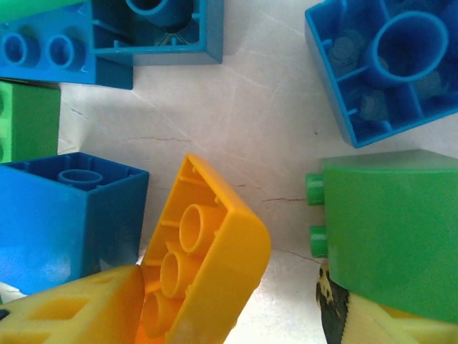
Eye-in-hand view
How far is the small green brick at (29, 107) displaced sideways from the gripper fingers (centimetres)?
6.9 centimetres left
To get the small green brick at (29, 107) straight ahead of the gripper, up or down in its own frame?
up
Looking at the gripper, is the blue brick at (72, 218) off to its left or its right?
left
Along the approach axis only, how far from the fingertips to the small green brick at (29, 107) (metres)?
roughly 0.028 metres
